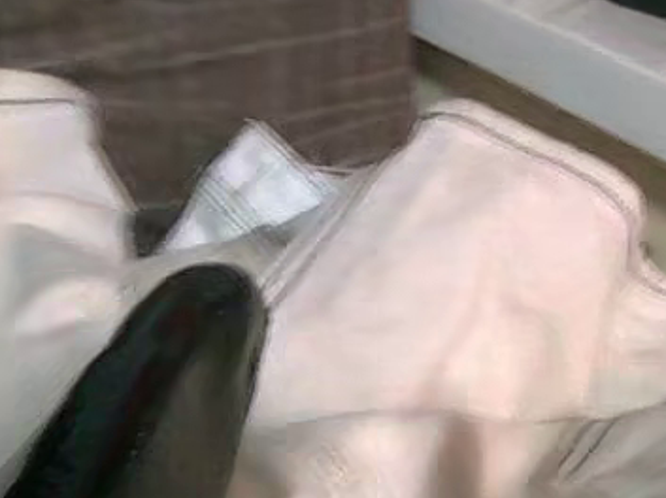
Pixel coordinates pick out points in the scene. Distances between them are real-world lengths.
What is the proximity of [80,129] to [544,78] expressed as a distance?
8.65 inches

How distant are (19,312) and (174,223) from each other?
6.9cm

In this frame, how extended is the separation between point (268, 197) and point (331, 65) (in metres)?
0.071

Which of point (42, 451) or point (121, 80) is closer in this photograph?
point (42, 451)

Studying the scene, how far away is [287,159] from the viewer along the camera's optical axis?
292mm

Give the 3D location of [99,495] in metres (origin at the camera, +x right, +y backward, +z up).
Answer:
(-0.019, -0.064, -0.020)

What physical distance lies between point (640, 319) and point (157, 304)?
0.206 m

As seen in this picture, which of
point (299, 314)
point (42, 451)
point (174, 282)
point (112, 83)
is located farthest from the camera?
point (112, 83)

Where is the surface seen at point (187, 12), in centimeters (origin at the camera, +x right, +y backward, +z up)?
(-4.9, -27.4, 8.2)

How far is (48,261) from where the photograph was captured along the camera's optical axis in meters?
0.221

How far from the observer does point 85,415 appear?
0.070m

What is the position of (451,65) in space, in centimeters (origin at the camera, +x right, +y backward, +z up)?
(6.2, -39.5, 9.6)

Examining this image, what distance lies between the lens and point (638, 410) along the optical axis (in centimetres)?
21.8

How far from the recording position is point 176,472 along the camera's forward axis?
0.249ft

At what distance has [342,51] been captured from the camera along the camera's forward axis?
0.318m

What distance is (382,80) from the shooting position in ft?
1.104

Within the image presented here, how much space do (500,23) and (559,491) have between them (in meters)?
0.257

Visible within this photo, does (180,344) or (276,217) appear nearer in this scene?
(180,344)

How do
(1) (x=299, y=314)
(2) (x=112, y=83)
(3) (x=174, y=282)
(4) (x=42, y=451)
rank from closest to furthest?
(4) (x=42, y=451) < (3) (x=174, y=282) < (1) (x=299, y=314) < (2) (x=112, y=83)

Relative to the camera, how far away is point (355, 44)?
0.323 metres

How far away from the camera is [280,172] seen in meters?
0.285

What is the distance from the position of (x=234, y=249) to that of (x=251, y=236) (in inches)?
0.43

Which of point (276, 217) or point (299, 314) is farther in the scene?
point (276, 217)
